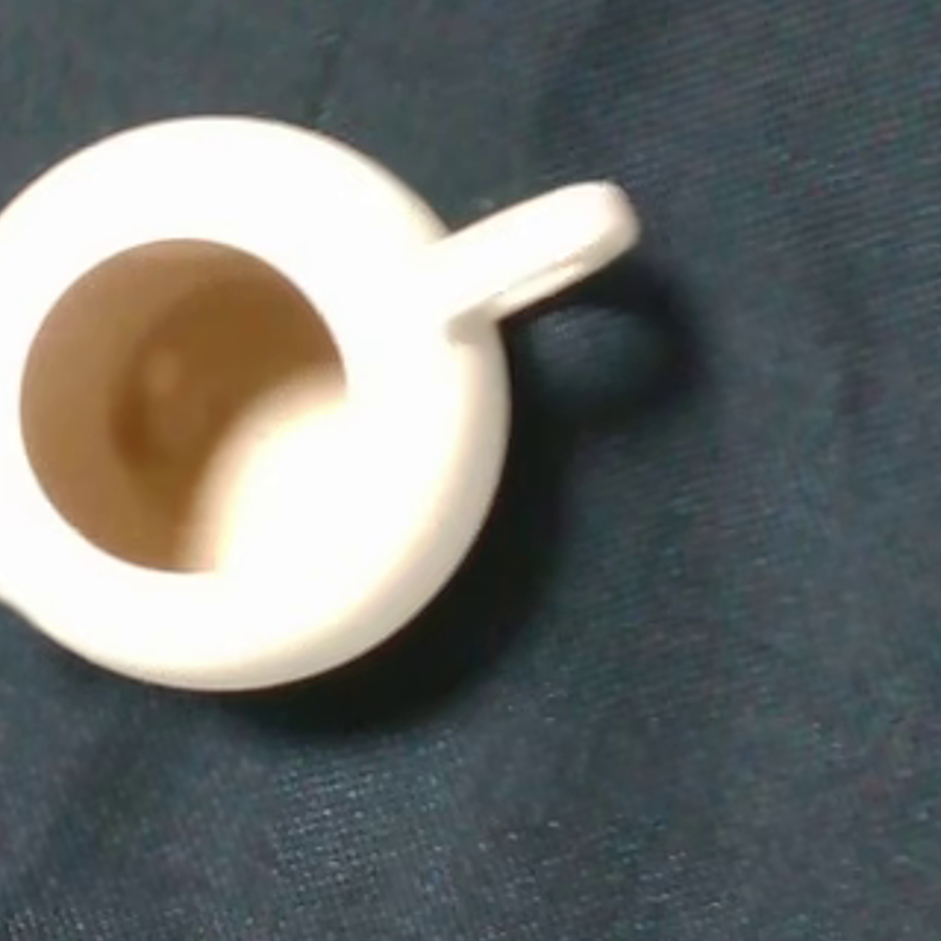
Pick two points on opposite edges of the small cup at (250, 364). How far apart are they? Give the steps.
True size ≈ 8.2 cm
Opposite edges: (119, 672), (343, 147)
Apparent size = √((343 − 119)² + (672 − 147)²) = 571 px
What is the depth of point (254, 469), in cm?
30.4
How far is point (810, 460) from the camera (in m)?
0.293
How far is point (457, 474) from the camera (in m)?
0.254
